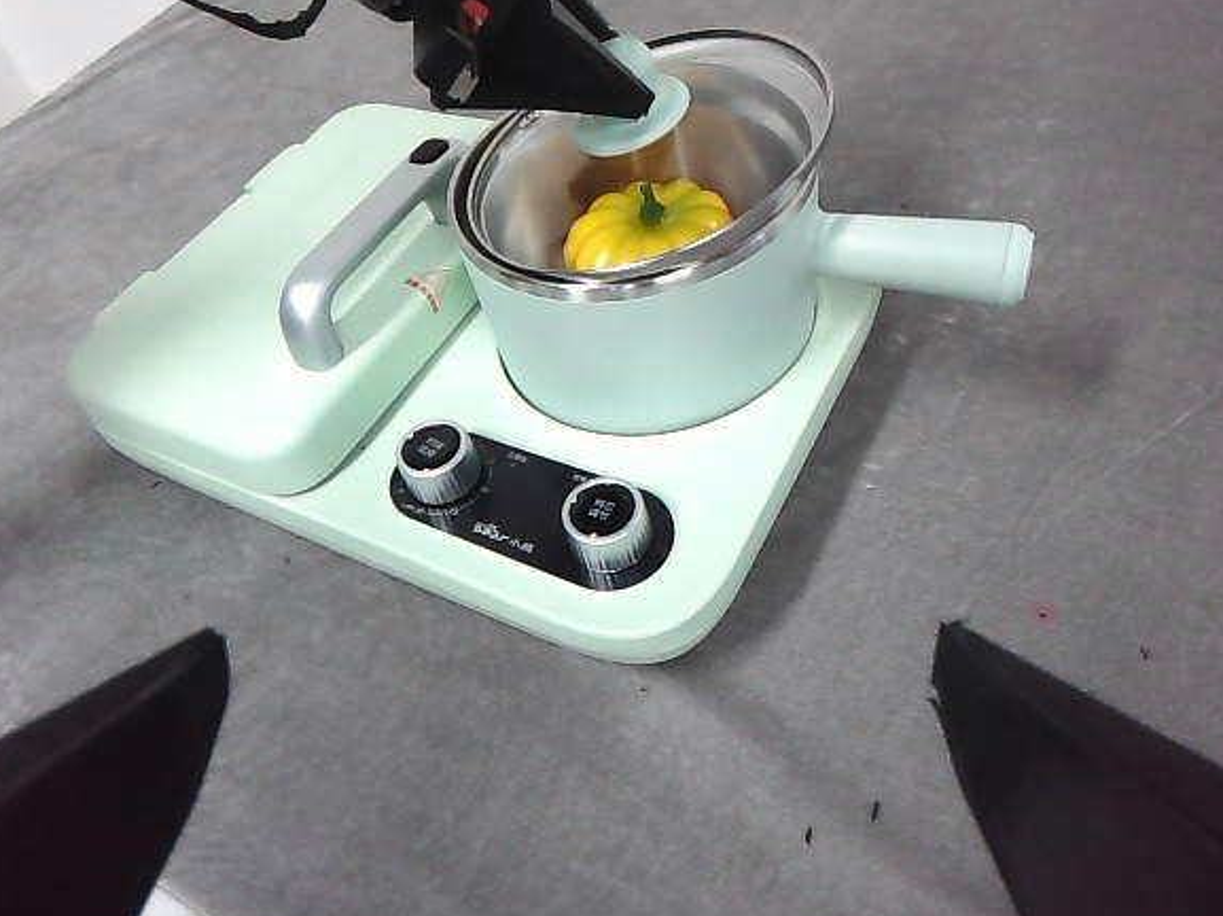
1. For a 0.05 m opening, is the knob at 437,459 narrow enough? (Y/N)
Y
